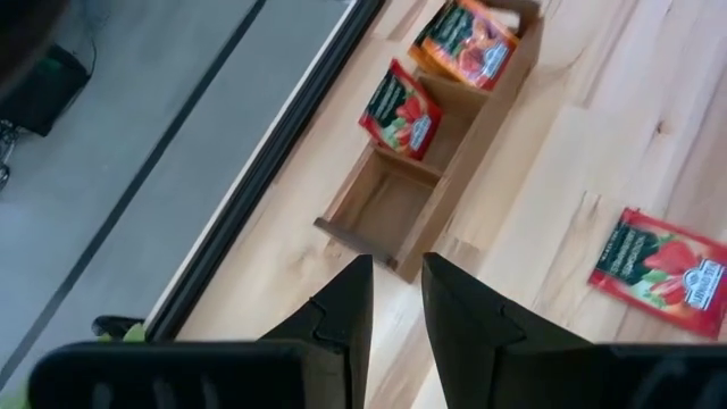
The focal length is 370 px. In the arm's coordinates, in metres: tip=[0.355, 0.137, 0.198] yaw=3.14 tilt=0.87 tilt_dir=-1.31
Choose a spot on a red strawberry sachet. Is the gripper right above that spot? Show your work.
Red strawberry sachet: at (660, 267)
Spot straight below the gripper: (457, 348)
Offset right in the picture: about 0.144 m
Offset up in the picture: about 0.045 m
Picture right, in the arm's axes = (cos(yaw), sin(yaw)) = (cos(3.14), sin(3.14)) = (-1.000, 0.002)
Picture up, in the arm's axes = (-sin(yaw), cos(yaw)) = (-0.002, -1.000)
Move = offset right * picture right + offset up * picture up = 0.144 * (-1.000, 0.002) + 0.045 * (-0.002, -1.000) = (-0.144, -0.045) m
New position = tip + move = (0.355, 0.137) + (-0.144, -0.045) = (0.211, 0.092) m
Length of the move = sqrt((-0.144)^2 + (-0.045)^2) = 0.151 m
Lined up (within 0.02 m)? 0.151 >= 0.02, so no
